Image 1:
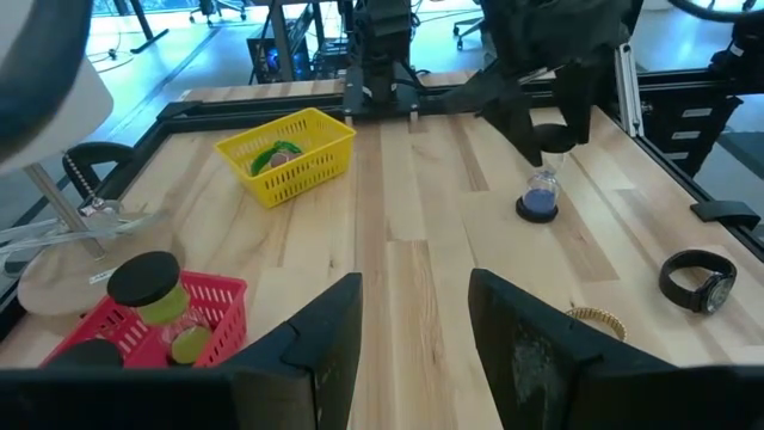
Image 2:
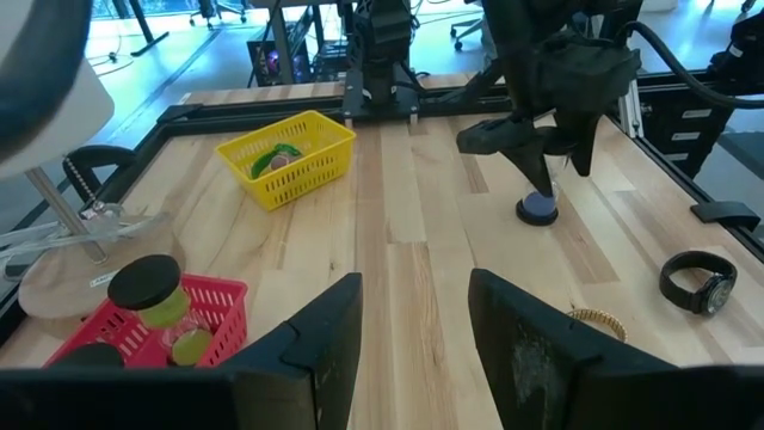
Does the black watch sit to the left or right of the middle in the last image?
right

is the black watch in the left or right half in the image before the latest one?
right

